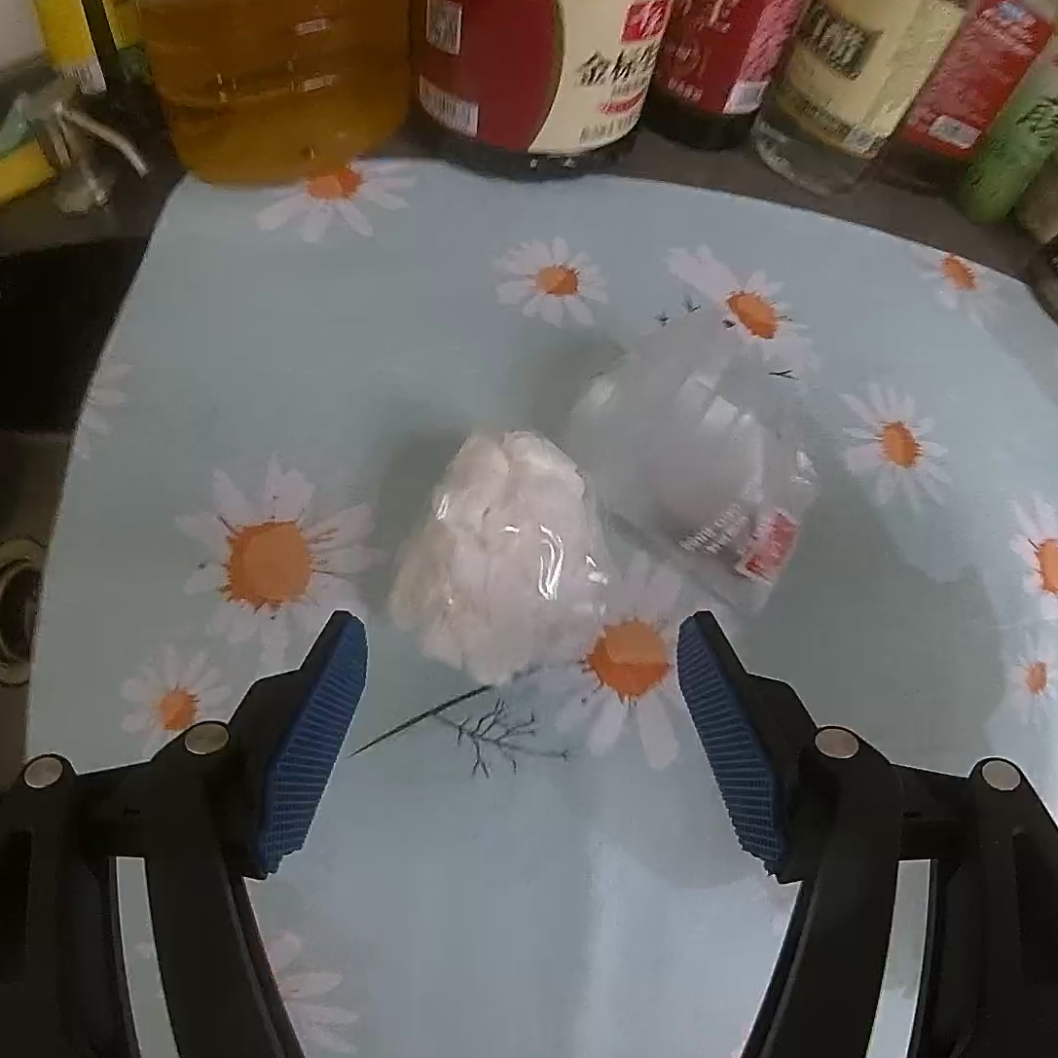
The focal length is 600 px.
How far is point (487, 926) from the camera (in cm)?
12.9
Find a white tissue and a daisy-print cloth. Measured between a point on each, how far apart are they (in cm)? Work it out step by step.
White tissue: at (499, 584), depth ≈ 12.7 cm
Daisy-print cloth: at (521, 892), depth ≈ 13.4 cm
Gap in the image plane ≈ 9.0 cm
Depth gap = 13.4 - 12.7 = 0.7 cm
Total distance = sqrt(gap in the image plane^2 + depth gap^2) = sqrt(9.0^2 + 0.7^2) = 9.0 cm
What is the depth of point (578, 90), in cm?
18.3
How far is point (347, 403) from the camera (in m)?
0.182
